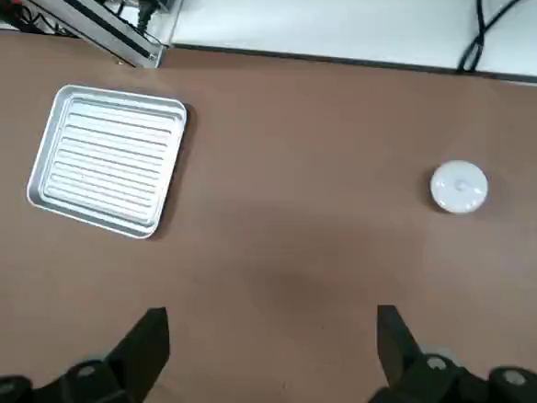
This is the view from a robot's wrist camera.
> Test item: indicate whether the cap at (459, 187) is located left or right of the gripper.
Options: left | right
right
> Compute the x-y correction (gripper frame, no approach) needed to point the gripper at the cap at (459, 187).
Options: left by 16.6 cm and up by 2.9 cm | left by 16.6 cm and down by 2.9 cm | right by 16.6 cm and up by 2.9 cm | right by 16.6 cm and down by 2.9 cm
right by 16.6 cm and up by 2.9 cm
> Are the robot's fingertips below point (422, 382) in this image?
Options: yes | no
no
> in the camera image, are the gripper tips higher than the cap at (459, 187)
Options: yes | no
no
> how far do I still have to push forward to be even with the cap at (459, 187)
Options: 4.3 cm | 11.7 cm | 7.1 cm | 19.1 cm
19.1 cm
